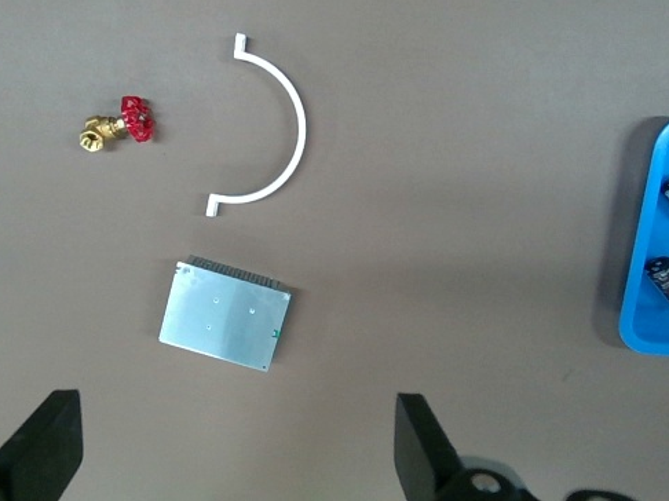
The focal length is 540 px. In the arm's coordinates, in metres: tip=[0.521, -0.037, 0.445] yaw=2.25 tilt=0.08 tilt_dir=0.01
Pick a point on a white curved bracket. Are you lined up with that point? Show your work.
White curved bracket: at (216, 200)
Going straight down, the gripper lands at: (282, 215)
Error right in the image ≈ -0.070 m
Error up in the image ≈ 0.021 m
Image right, in the arm's axes = (cos(yaw), sin(yaw)) = (cos(2.25), sin(2.25)) = (-0.628, 0.778)
Image up, in the arm's axes = (-sin(yaw), cos(yaw)) = (-0.778, -0.628)
Move = error right × image right + error up × image up = -0.070 × (-0.628, 0.778) + 0.021 × (-0.778, -0.628) = (0.028, -0.068) m
Target = tip + move = (0.521, -0.037) + (0.028, -0.068) = (0.549, -0.105) m
Length of the move = √(0.028² + (-0.068)²) = 0.074 m
Lined up (within 0.02 m)? 0.074 ≥ 0.02, so no
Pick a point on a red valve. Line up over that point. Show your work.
Red valve: at (136, 117)
Going straight down, the gripper lands at: (282, 215)
Error right in the image ≈ -0.149 m
Error up in the image ≈ 0.111 m
Image right, in the arm's axes = (cos(yaw), sin(yaw)) = (cos(2.25), sin(2.25)) = (-0.628, 0.778)
Image up, in the arm's axes = (-sin(yaw), cos(yaw)) = (-0.778, -0.628)
Move = error right × image right + error up × image up = -0.149 × (-0.628, 0.778) + 0.111 × (-0.778, -0.628) = (0.007, -0.186) m
Target = tip + move = (0.521, -0.037) + (0.007, -0.186) = (0.528, -0.223) m
Length of the move = √(0.007² + (-0.186)²) = 0.186 m
Lined up before the move (within 0.02 m)? 0.186 ≥ 0.02, so no
